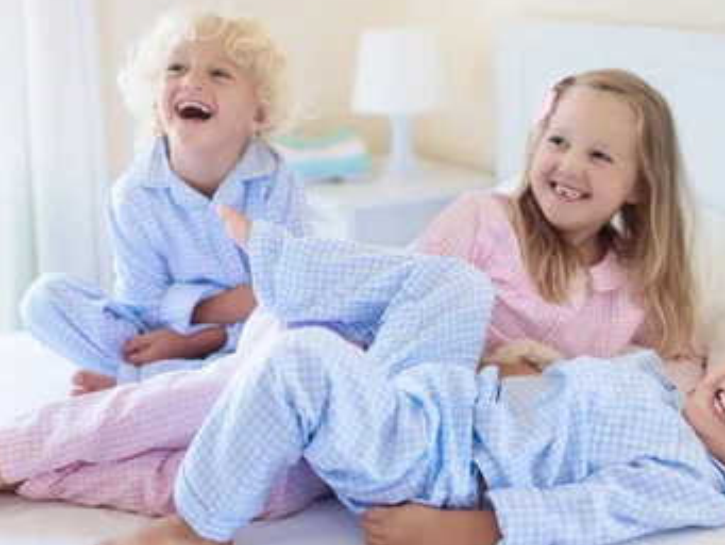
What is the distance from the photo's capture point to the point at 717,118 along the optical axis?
248cm

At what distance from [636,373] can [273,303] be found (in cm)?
51

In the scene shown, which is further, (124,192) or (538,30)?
(538,30)

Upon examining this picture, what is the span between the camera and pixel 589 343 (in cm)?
211

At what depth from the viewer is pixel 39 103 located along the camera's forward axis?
10.2 feet

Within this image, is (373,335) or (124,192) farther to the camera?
(124,192)

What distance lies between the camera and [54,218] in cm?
318

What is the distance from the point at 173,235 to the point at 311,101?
4.18 feet

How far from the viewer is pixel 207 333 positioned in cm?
230

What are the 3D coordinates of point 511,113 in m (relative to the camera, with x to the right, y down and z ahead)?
(0.34, -0.36, 3.04)

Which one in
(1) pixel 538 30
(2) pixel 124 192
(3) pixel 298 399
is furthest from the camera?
(1) pixel 538 30

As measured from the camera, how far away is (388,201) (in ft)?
10.0

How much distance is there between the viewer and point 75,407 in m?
1.85

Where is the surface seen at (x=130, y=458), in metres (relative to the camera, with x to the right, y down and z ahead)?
(-0.31, 0.25, 1.83)

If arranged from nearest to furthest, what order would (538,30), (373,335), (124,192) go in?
(373,335) → (124,192) → (538,30)

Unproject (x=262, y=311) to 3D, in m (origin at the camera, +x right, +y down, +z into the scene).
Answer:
(-0.15, 0.06, 2.01)

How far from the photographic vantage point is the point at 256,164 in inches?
92.8

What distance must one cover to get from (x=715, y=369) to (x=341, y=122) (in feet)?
5.84

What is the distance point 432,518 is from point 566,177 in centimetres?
66

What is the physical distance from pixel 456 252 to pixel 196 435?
0.61m

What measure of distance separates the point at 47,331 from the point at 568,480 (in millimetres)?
966

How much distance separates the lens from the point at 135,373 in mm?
2227

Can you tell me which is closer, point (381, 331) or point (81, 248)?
point (381, 331)
